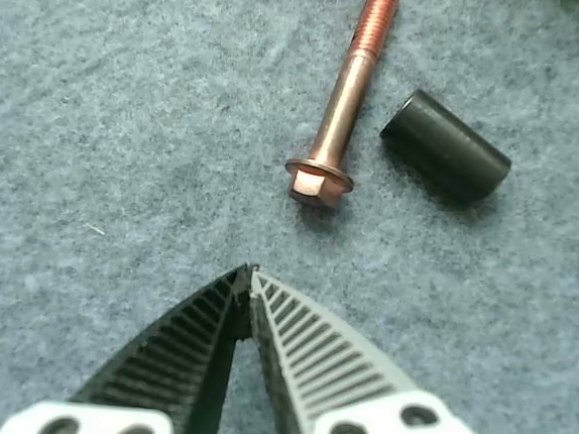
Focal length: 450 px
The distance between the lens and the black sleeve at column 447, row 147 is 12.8 centimeters.
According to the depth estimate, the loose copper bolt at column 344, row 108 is 13.3 centimeters from the camera.
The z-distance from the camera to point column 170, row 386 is 8.4 centimeters.
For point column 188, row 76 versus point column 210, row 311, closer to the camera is point column 210, row 311.
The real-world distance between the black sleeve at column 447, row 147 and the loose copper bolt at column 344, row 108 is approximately 3.1 centimeters.
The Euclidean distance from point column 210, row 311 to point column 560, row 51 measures 13.5 centimeters.
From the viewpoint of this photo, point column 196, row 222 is 14.0 centimeters away.
